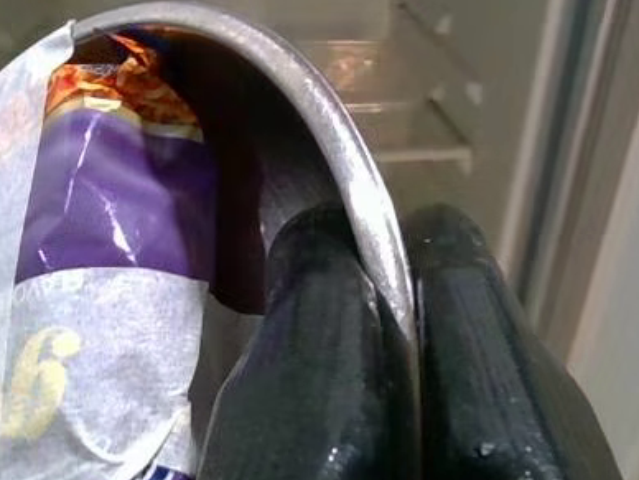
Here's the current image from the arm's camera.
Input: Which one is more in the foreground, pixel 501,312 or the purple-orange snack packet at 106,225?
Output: Pixel 501,312
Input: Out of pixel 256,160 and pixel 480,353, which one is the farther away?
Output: Pixel 256,160
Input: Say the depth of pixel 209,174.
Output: 12.0 centimeters
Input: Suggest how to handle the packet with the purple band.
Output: Grip it gently to avoid tearing
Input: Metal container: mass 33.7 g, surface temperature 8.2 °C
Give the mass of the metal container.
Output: The metal container has a mass of 33.7 g.
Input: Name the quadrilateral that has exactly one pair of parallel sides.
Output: A quadrilateral with exactly one pair of parallel sides is a trapezoid, also called a trapezium.
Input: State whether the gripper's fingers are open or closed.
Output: Closed on a metal rim
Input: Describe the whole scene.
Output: Two black gripper fingers are pinching the rim of a metal container. A packet with purple, orange and whitish areas is on the left, inside the curve of the rim. Behind them is a pale interior with shelf supports that looks like an open fridge.
